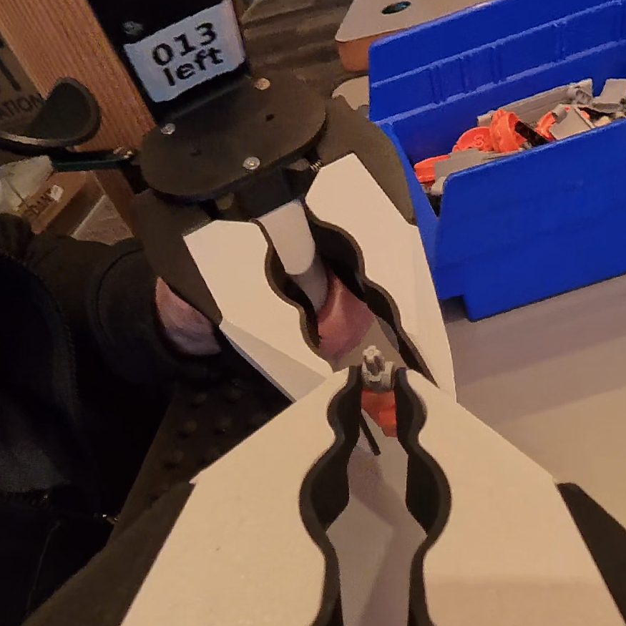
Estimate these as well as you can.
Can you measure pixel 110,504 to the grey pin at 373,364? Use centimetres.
27.4 cm.
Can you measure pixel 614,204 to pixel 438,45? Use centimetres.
20.7 cm.
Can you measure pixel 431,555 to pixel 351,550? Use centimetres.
20.4 cm.
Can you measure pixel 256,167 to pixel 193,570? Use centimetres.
16.9 cm.
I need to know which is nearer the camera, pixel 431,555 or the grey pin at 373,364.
Pixel 431,555.
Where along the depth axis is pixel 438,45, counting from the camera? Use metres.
0.453 m.
